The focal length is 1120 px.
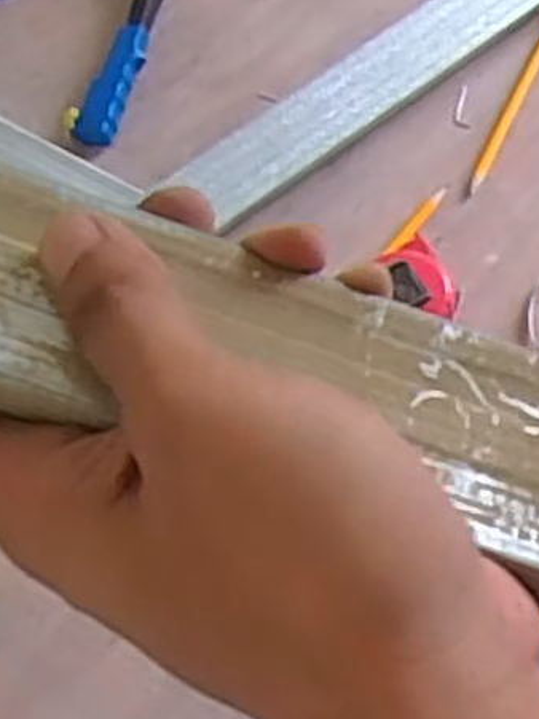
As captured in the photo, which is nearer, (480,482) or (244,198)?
(480,482)

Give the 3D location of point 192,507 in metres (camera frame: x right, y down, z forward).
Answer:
(-0.012, 0.023, 0.184)

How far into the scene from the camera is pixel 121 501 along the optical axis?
194mm

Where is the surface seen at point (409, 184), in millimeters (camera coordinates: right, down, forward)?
(98, -123, 780)

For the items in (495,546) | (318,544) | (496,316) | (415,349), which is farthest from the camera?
(496,316)

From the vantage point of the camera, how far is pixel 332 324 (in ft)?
0.76

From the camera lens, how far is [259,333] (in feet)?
0.75

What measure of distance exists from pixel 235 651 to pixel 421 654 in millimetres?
30

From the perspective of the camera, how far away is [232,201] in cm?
76.5

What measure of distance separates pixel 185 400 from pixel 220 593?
0.101ft

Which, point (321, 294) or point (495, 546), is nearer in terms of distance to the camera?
point (495, 546)

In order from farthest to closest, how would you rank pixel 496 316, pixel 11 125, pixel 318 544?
1. pixel 11 125
2. pixel 496 316
3. pixel 318 544

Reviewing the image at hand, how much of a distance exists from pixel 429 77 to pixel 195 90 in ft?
0.59

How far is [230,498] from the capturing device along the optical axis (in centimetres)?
18.1

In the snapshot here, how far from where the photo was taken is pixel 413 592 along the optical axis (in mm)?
177

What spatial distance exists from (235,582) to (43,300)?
7.5cm

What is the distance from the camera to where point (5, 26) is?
0.89m

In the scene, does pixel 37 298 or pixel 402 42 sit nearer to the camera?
pixel 37 298

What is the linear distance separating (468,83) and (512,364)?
2.038 feet

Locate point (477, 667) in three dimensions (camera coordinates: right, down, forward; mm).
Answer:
(33, 48, 179)

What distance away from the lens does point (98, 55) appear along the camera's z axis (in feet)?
2.85

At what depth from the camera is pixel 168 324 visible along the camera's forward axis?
0.20 m

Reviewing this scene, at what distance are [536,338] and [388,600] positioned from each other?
22.48 inches
